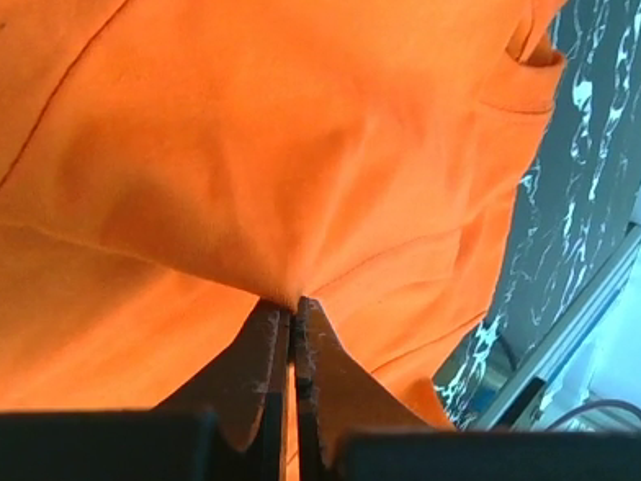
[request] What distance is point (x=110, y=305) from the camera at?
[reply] 0.138 m
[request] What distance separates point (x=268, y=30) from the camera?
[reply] 0.134 m
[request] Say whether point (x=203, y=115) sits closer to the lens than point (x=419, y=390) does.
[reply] Yes
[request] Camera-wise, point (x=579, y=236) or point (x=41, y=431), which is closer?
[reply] Point (x=41, y=431)
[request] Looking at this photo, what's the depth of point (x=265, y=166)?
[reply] 0.142 m
